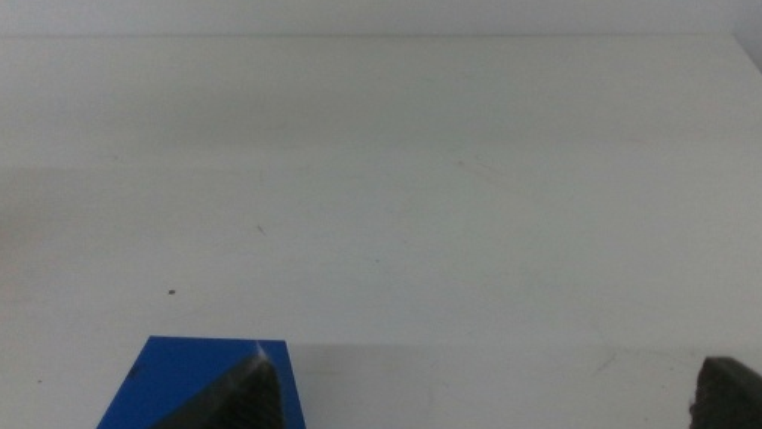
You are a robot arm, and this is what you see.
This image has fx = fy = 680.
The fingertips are 0.139 m off the table.
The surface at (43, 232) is 0.000 m above the table.
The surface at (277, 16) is 0.017 m above the table.
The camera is 0.235 m above the table.
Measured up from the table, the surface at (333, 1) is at 0.031 m.
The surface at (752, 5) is 0.025 m above the table.
